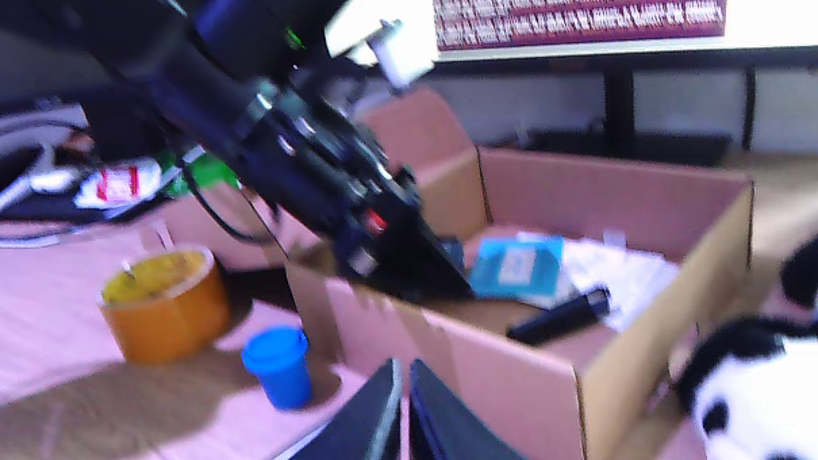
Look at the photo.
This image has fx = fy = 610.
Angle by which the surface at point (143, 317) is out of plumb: 0°
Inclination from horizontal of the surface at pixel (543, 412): 89°
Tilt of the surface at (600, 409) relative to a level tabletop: 89°
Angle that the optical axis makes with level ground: 26°
